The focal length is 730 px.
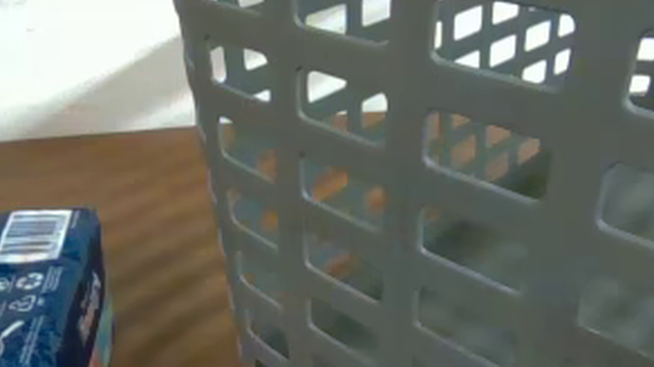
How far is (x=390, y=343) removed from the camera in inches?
7.56

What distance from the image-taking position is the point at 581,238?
0.136 m

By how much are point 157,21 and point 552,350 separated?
481 mm

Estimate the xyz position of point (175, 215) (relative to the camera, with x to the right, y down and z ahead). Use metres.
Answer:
(-0.103, 0.022, 0.484)

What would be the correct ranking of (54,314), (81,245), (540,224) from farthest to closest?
(81,245)
(54,314)
(540,224)

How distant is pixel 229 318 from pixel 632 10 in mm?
307

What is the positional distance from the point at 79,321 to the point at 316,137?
0.535 ft

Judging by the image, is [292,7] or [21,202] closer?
[292,7]

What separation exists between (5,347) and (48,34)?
366mm

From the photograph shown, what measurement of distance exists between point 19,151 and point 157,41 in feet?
0.474

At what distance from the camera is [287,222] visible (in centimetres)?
19.7

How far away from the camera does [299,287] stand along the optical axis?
0.686 feet

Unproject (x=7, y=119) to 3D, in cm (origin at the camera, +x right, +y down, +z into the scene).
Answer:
(-26.5, -5.4, 57.6)

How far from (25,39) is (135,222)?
0.632ft

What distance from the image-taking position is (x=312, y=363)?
0.227 meters

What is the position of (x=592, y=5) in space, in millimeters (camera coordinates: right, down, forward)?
(38, -26, 116)

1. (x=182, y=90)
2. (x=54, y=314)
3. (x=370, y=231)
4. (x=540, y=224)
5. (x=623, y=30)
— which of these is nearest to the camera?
(x=623, y=30)

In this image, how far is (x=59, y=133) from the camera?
0.592 meters

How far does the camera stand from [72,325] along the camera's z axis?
0.903ft

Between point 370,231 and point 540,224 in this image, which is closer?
point 540,224

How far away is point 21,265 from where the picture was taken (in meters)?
0.296

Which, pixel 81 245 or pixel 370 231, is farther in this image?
pixel 81 245

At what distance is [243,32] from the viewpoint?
0.562 ft
